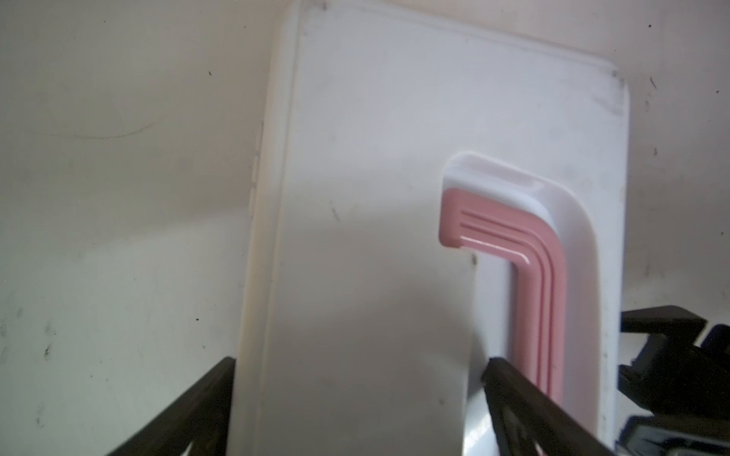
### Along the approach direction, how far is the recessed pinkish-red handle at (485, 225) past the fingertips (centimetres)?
1.8

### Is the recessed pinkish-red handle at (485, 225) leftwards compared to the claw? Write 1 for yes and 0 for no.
0

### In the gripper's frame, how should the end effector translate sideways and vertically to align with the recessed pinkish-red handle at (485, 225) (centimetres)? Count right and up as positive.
[4.3, 4.8]

